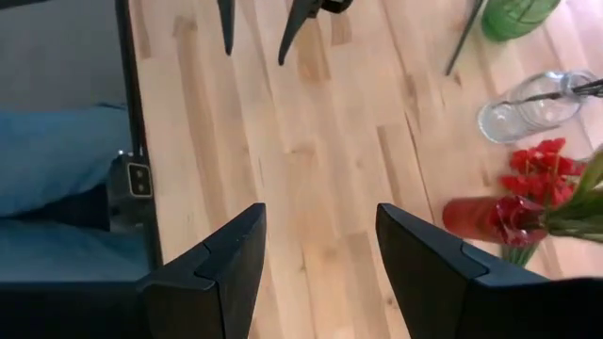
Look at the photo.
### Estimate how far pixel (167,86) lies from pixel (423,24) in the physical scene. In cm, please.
Somewhere around 38.0 cm.

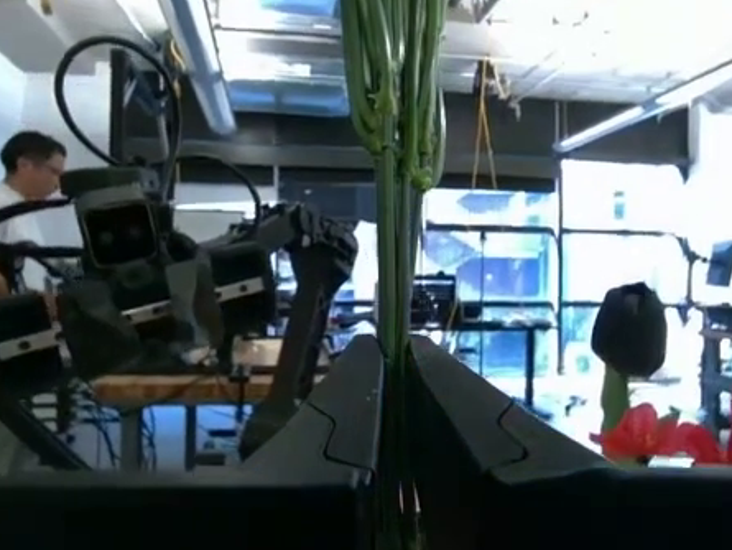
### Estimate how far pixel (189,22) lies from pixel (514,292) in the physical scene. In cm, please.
Somewhere around 340.3 cm.

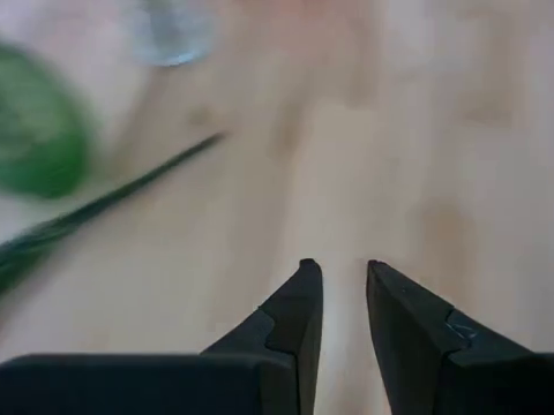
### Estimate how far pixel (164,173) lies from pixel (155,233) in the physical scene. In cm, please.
Somewhere around 4.4 cm.

